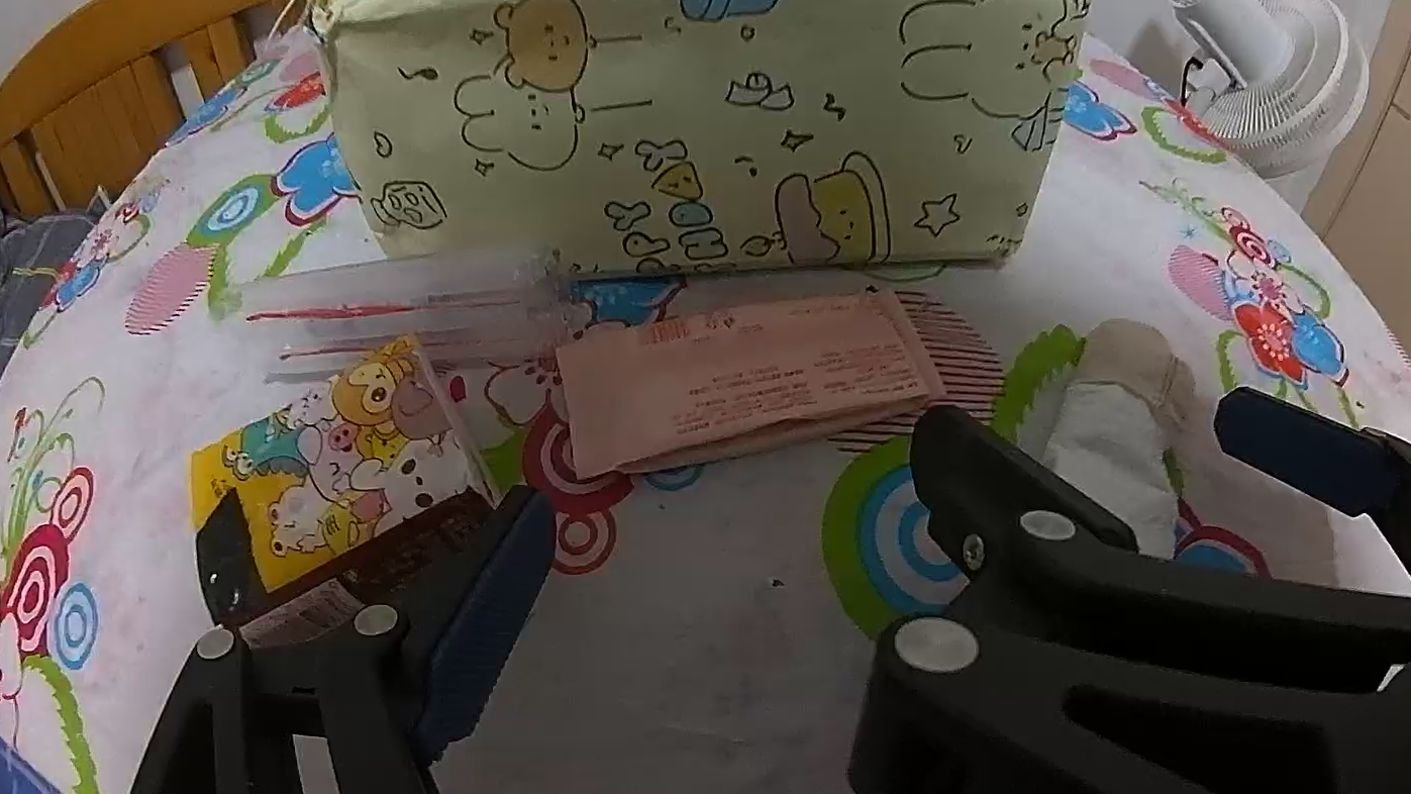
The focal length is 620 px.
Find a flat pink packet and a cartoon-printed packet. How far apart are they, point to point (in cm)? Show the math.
Flat pink packet: pixel (746, 380), depth ≈ 14.6 cm
Cartoon-printed packet: pixel (353, 461), depth ≈ 10.7 cm
Difference across the image ≈ 8.3 cm
Depth difference = 14.6 - 10.7 = 3.9 cm
Total distance = √(difference across the image² + depth difference²) = √(8.3² + 3.9²) = 9.2 cm
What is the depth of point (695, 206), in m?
0.159
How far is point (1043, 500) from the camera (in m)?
0.075
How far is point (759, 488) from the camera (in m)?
0.137
